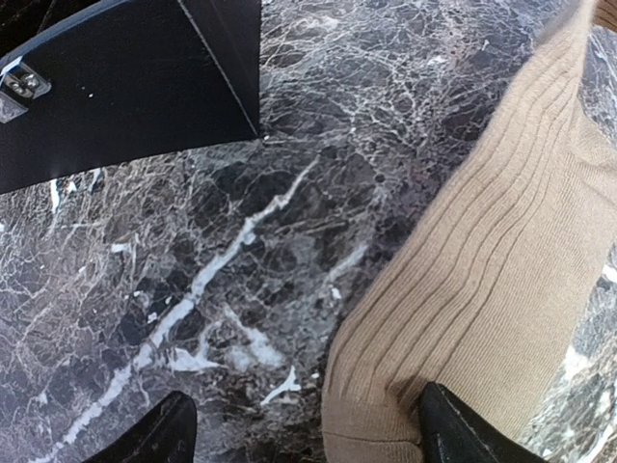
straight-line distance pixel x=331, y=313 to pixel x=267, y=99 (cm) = 8.7
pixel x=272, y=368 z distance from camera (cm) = 10.6
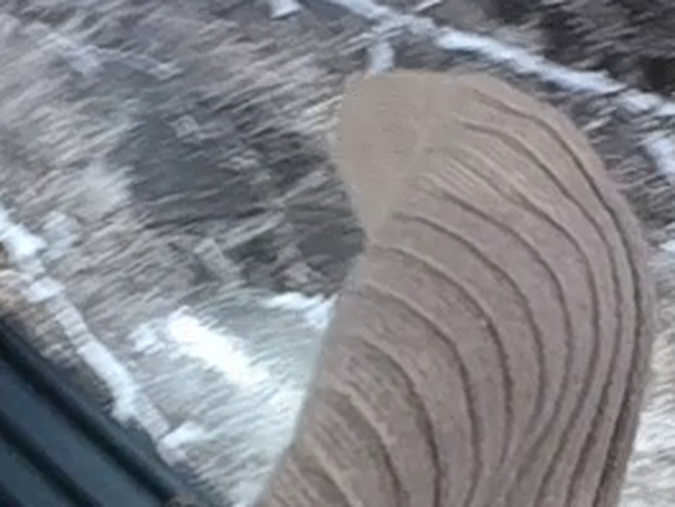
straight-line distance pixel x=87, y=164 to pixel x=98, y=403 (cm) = 10.0
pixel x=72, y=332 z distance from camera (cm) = 35.5
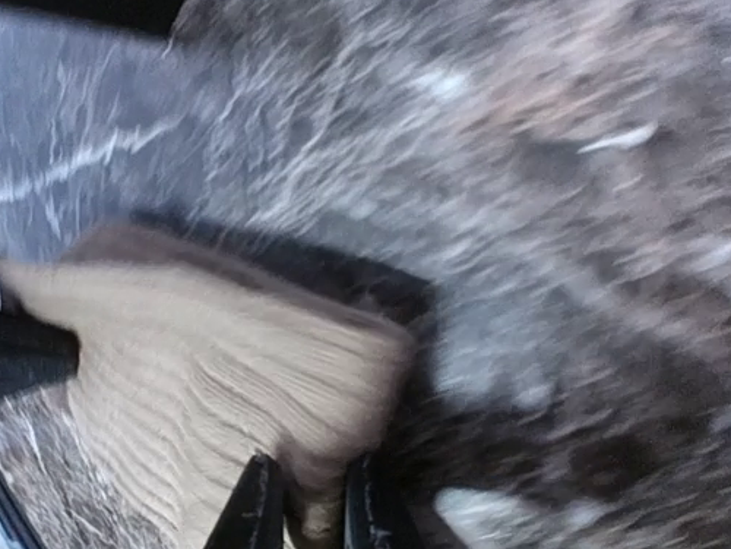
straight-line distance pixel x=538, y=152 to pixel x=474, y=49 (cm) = 2.0
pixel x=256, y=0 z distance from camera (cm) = 9.7
